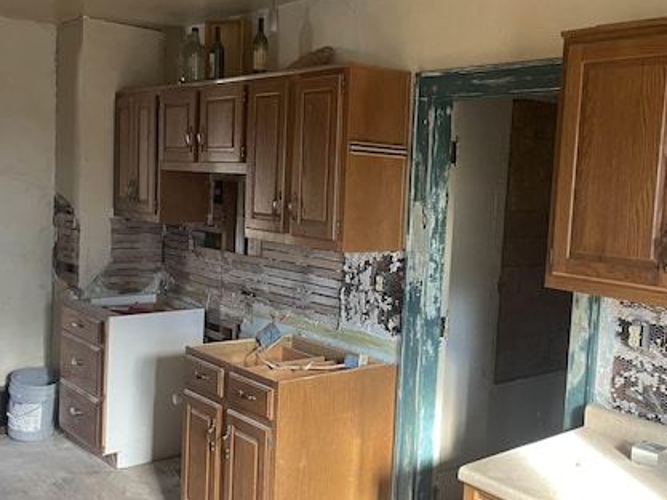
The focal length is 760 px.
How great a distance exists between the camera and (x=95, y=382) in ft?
13.2

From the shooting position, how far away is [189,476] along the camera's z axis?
10.9 feet

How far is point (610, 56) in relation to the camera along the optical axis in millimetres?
1946

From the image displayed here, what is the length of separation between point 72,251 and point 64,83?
3.16 ft

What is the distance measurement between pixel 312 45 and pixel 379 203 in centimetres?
94

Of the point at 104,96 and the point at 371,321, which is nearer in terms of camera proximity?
the point at 371,321

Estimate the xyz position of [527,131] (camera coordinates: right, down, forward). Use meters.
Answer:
(0.95, -0.58, 3.68)

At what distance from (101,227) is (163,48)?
3.65ft

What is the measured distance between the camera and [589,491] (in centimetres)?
192

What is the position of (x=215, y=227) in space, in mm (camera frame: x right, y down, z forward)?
(-646, -123, 4228)

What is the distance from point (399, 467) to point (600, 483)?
4.11 ft

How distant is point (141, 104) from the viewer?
4.17 m

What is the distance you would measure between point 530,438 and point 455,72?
213 cm

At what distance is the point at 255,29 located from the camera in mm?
3816

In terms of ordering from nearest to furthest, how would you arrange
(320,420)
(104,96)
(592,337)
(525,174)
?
1. (592,337)
2. (320,420)
3. (525,174)
4. (104,96)

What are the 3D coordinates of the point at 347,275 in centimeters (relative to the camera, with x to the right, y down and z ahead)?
(6, 11, 331)

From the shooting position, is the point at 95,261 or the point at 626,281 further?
the point at 95,261

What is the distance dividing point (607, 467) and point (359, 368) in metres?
1.16

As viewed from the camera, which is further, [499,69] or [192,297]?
[192,297]

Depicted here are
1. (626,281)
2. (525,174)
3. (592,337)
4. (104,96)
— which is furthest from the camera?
(104,96)

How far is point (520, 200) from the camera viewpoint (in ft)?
12.2

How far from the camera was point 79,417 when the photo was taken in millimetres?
4195

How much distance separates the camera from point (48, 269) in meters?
4.65
